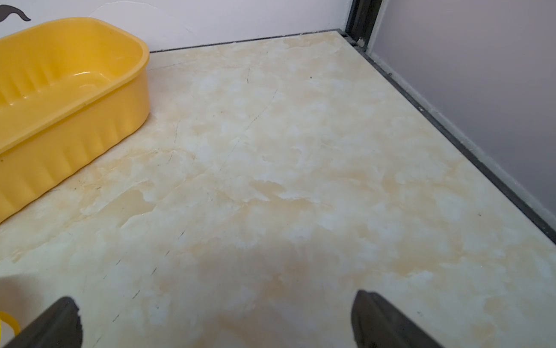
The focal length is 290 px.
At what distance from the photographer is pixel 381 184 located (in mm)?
266

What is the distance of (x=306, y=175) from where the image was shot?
262 millimetres

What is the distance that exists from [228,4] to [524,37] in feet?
1.08

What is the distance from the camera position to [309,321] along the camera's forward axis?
0.614 ft

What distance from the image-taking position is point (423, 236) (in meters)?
0.24

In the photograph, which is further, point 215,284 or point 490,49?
point 490,49

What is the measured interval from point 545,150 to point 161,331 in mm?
355

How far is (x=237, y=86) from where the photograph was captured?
338 mm

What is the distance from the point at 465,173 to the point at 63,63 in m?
0.42

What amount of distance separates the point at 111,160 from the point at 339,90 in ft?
0.86

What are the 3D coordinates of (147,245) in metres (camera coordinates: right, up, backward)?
(-0.095, -0.048, -0.198)

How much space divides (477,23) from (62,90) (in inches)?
18.22

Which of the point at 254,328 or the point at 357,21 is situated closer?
the point at 254,328

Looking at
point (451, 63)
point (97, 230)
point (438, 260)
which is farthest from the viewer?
point (451, 63)

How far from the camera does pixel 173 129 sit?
277 mm

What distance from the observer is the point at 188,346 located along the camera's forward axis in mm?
165

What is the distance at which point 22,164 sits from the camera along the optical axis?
173 millimetres

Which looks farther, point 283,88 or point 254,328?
point 283,88

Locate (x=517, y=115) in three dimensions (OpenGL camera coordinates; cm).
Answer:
(22.5, 5.5, -32.8)

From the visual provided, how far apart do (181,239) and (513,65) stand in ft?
1.14

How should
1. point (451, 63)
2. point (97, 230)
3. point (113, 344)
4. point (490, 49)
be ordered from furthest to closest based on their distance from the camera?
point (451, 63) > point (490, 49) > point (97, 230) > point (113, 344)

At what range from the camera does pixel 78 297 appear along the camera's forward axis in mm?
169

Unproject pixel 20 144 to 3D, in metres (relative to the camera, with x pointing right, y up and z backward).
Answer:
(-0.176, 0.018, -0.165)
